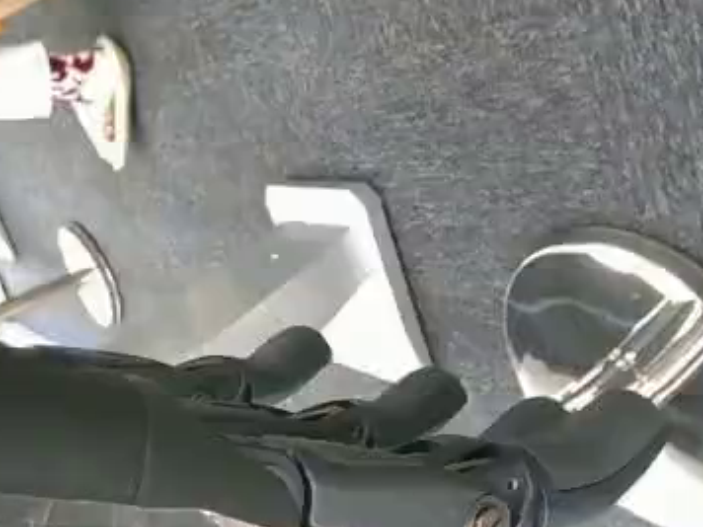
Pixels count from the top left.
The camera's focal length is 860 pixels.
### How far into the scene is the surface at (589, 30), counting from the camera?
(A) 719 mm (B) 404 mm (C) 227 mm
(A)

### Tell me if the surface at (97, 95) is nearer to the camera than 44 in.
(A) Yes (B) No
(B)

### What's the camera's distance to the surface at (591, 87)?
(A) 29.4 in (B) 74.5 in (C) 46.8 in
(A)

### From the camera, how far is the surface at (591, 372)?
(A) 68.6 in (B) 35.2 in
(B)

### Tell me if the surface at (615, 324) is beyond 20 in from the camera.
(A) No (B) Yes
(B)

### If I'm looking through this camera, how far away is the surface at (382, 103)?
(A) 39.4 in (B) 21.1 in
(A)

